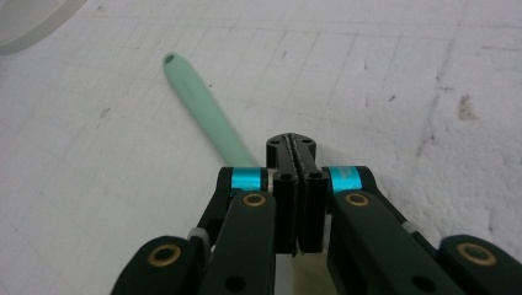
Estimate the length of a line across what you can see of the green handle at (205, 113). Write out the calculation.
Physical size ≈ 1.3 cm
Endpoints: (197, 120), (217, 106)
Size in the image = √((217 − 197)² + (120 − 106)²) = 24 px
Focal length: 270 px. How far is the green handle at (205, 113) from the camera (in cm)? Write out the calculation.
Distance = focal length × physical size ÷ size in the image = 270 × 1.3 ÷ 24 = 14.6 cm
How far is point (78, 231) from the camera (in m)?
0.145
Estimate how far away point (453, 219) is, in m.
0.085
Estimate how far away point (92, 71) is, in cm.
21.1
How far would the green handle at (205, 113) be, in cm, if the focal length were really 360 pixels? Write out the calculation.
Distance = focal length × physical size ÷ size in the image = 360 × 1.3 ÷ 24 = 19.5 cm
